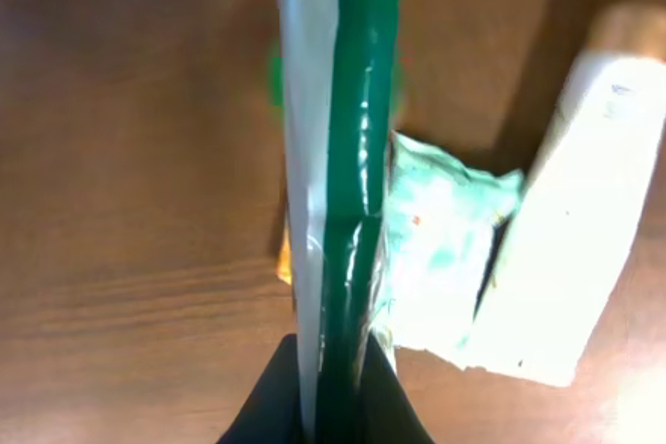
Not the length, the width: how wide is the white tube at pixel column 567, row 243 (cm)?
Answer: 5.7 cm.
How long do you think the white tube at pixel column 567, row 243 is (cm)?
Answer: 21.4 cm.
